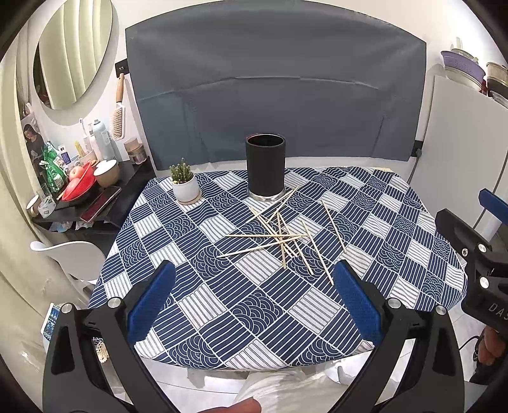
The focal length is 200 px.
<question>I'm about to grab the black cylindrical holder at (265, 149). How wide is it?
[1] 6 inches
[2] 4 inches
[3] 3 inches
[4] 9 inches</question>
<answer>2</answer>
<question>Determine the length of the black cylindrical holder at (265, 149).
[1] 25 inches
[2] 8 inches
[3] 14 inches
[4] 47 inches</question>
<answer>2</answer>
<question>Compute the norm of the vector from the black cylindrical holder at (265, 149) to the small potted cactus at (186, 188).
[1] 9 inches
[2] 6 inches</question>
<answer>1</answer>
